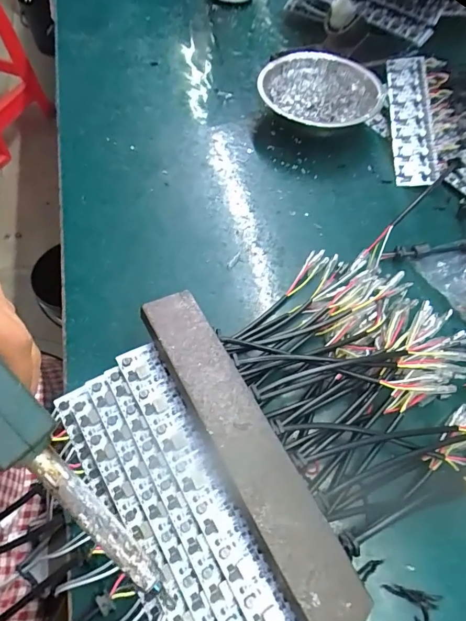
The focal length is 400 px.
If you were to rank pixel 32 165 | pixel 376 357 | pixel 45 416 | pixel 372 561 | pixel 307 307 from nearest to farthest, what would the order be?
pixel 45 416 < pixel 372 561 < pixel 376 357 < pixel 307 307 < pixel 32 165

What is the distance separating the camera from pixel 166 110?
43.5 cm

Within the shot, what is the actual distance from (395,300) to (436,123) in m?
0.225

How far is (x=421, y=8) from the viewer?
0.474 metres

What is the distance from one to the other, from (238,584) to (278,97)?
444mm

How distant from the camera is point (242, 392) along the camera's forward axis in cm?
23.8

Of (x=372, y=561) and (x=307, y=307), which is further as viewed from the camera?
(x=307, y=307)

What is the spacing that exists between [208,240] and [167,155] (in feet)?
0.365

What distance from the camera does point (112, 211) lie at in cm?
36.7

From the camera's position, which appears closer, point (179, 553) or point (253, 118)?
point (179, 553)

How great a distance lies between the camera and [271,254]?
349 millimetres

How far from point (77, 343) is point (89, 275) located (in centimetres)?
6.6

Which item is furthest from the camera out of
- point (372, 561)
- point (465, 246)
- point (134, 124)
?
point (134, 124)

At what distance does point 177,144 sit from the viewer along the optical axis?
411mm

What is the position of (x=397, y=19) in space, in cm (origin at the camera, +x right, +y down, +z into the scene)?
(19.3, -34.2, 47.1)

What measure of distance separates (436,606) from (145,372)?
21.7 cm

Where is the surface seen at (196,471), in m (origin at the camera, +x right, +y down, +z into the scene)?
(-0.021, 0.092, 0.228)

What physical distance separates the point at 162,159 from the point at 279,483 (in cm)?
31.7

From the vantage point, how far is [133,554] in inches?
7.16

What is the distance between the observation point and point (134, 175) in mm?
386

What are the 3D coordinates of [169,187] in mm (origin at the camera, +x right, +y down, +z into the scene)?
(-60, -118, 383)

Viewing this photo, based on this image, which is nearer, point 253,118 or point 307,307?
point 307,307

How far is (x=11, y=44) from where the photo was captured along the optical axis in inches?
47.77
